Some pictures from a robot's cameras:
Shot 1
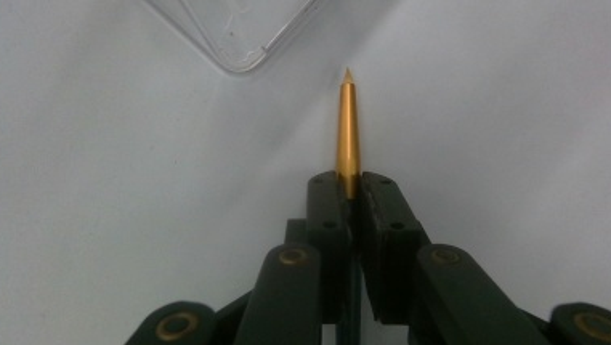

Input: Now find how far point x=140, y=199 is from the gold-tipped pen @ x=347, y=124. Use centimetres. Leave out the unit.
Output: 6.8
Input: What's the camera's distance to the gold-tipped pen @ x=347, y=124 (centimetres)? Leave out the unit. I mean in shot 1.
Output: 10.8
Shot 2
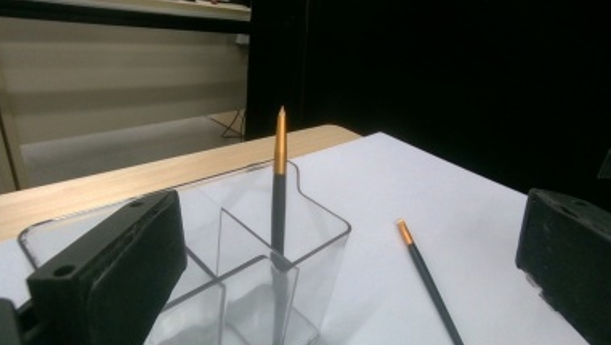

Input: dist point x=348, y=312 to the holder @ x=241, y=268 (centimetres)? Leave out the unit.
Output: 14.6
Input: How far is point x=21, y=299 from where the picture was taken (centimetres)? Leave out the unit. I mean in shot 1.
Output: 10.7
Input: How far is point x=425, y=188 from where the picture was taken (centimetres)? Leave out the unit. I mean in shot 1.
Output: 11.1
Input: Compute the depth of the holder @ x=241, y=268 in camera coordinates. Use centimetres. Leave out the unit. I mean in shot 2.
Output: 12.4
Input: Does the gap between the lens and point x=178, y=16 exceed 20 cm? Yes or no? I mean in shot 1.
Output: no
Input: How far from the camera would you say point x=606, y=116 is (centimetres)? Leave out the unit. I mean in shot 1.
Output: 11.3
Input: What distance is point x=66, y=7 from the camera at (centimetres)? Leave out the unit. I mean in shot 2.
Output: 80.8
